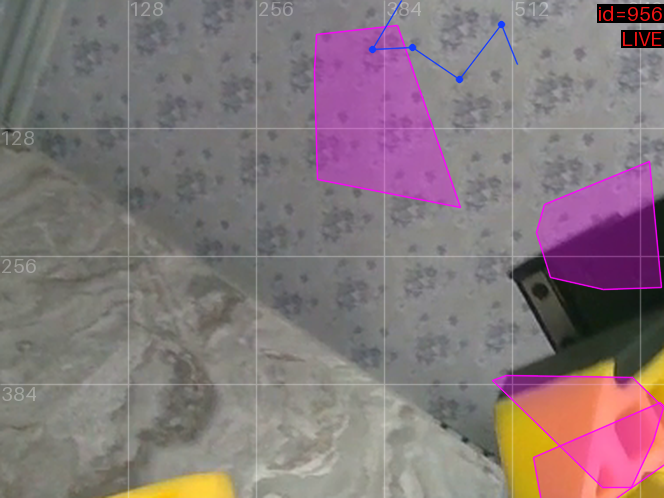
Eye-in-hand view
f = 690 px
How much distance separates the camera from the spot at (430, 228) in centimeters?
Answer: 77.3
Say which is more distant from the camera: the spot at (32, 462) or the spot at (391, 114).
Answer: spot at (391, 114)
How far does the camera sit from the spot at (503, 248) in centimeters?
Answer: 75.4
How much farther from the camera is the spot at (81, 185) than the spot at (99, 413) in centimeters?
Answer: 23.4
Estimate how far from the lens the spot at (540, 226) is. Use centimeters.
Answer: 73.2
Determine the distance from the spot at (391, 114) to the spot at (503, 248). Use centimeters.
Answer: 19.2
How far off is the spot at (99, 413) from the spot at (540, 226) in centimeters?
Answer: 46.7
